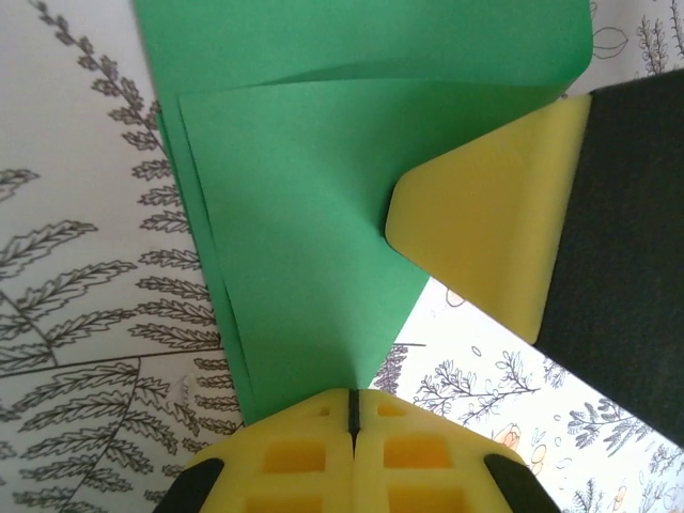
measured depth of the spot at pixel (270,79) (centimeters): 7.0
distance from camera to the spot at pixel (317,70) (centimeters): 7.4
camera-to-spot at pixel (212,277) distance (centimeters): 7.2
